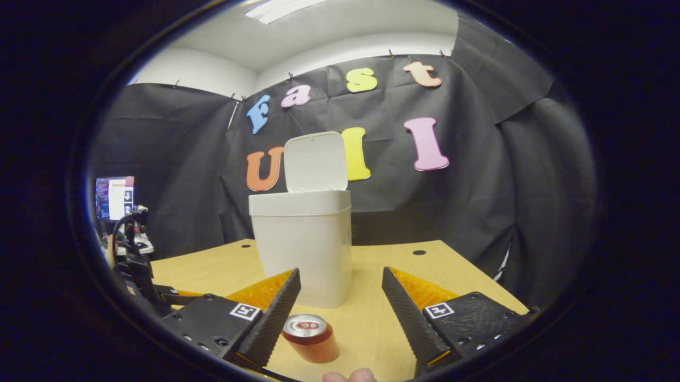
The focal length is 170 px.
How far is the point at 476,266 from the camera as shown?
0.59 meters

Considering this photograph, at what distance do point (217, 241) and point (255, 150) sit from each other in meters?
0.82

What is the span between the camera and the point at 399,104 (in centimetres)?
72.3

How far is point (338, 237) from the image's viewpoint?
31.1 cm

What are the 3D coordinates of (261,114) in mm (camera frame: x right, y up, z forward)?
(-617, 715, 1028)

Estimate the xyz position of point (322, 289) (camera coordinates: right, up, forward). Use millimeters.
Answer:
(-43, -220, 307)

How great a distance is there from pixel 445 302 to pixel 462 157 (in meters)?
0.78

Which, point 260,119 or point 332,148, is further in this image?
point 260,119

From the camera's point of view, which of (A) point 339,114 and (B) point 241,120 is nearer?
(A) point 339,114

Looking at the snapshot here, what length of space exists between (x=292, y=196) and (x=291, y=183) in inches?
8.56

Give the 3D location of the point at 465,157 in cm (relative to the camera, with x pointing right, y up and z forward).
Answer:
(56.1, 20.7, 60.7)

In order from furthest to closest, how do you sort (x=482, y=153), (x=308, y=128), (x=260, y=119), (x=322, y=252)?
(x=260, y=119) > (x=308, y=128) > (x=482, y=153) > (x=322, y=252)

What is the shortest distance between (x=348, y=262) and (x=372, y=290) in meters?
0.12

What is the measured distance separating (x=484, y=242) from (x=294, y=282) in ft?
2.88

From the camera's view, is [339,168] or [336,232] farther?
[339,168]

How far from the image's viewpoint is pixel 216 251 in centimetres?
67.1

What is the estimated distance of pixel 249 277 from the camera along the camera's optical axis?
0.45 meters

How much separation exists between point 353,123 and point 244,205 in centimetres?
89.2

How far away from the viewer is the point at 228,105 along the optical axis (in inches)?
42.31

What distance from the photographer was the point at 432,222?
685mm

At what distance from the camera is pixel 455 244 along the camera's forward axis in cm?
64.7

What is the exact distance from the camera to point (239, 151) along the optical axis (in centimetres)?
105.5

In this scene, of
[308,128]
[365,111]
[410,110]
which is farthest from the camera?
[308,128]
